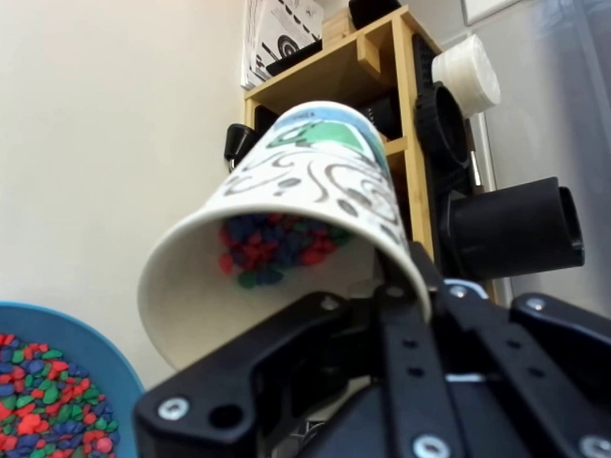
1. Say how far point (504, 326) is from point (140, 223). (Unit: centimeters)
32.6 cm
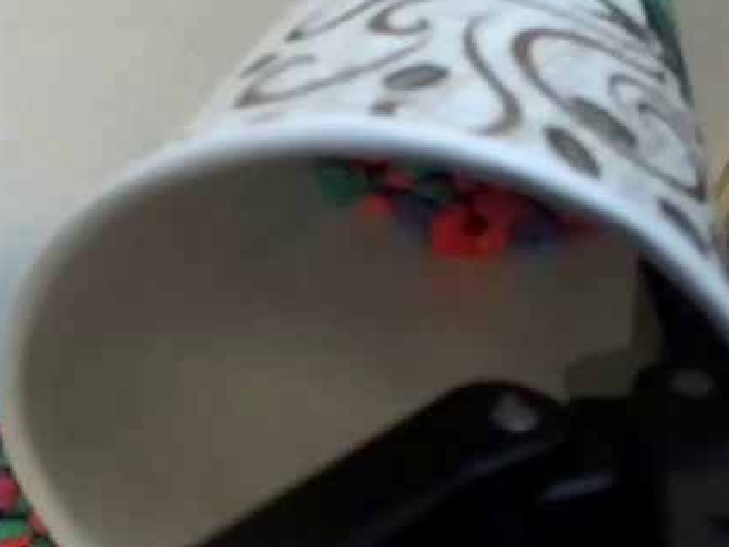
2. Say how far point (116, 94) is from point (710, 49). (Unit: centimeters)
17.3 cm
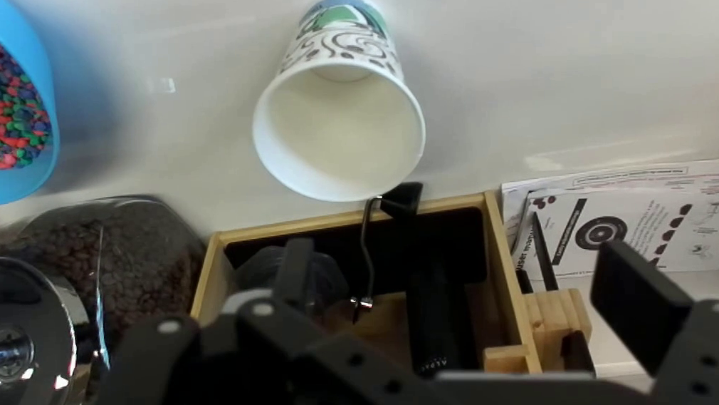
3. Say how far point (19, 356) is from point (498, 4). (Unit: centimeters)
38.8 cm
